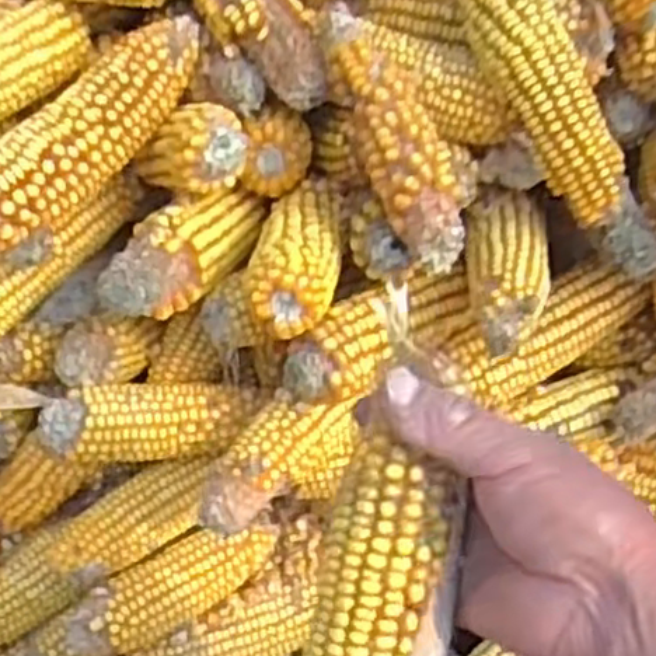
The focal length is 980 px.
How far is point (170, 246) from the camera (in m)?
0.553
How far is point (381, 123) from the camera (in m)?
0.515
